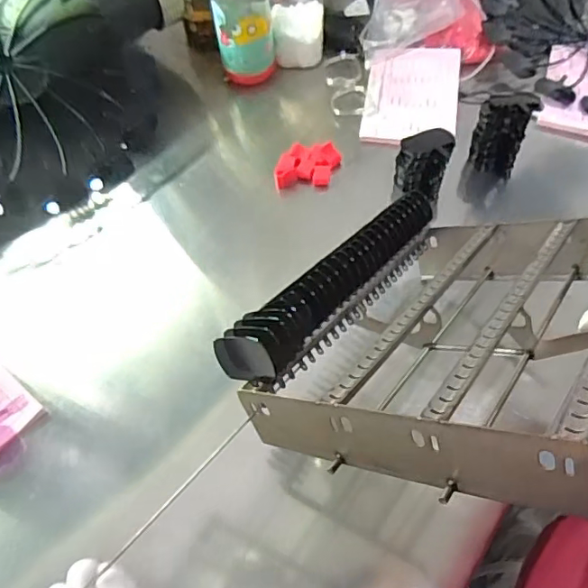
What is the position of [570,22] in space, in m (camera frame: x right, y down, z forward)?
(0.429, -0.402, 0.875)

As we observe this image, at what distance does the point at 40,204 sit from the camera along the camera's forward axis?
73.0 centimetres

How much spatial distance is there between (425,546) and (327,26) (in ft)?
2.439

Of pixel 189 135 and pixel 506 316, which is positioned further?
pixel 189 135

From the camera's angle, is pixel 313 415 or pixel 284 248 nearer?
pixel 313 415

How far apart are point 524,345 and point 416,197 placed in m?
0.217

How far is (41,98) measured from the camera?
0.694 metres

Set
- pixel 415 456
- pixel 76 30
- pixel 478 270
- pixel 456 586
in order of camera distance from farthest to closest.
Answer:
pixel 76 30 > pixel 478 270 > pixel 456 586 > pixel 415 456

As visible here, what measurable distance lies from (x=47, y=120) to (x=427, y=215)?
47.0cm

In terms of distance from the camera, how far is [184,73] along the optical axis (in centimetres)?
89.2

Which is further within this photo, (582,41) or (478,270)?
(582,41)

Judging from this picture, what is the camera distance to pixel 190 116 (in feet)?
2.936

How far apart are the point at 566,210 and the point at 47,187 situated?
138.2 centimetres

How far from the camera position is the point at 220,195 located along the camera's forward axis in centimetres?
137.8

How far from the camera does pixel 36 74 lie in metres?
0.686

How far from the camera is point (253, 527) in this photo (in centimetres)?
124.5

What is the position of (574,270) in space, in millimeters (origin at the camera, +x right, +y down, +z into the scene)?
(274, -19, 507)

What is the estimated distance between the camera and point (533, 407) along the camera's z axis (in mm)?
798

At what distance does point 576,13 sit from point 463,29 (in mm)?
215

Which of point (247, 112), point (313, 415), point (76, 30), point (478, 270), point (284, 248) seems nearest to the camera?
point (313, 415)

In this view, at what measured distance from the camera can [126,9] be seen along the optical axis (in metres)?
0.738

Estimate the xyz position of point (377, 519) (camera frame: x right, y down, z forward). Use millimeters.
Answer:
(108, 290, 625)

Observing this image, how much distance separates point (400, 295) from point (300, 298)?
25.8 centimetres
